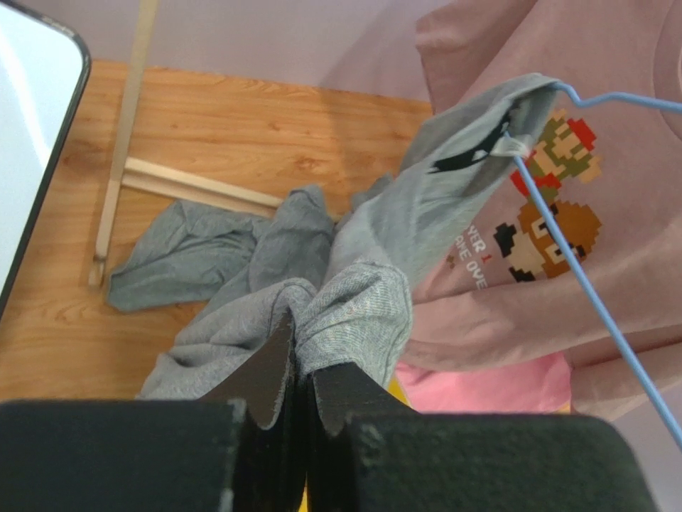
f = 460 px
Which of these two is further from the camera: the mauve shirt at (x=654, y=213), pixel (x=249, y=70)?
=> Pixel (x=249, y=70)
Between pixel (x=567, y=156) and the mauve shirt at (x=654, y=213), how far is it? No need to be exact.
=> 0.11m
Please verify whether the lens is less than 0.2m from pixel (x=245, y=384). (Y/N)
=> Y
If I drew a straight line from pixel (x=115, y=407) to pixel (x=163, y=299), how long would it be? No need to be exact.
=> 0.47m
What is the direct line distance between pixel (x=611, y=25) and pixel (x=245, y=384)? No need to be exact.
=> 0.56m
Guess how far pixel (x=163, y=299) is from the lens. No need to be exact.
=> 0.47m
between pixel (x=115, y=407) and pixel (x=611, y=25) which is further from camera
=> Pixel (x=611, y=25)
does pixel (x=670, y=258) sit further than 1m away from the lens
(Y/N)
=> N
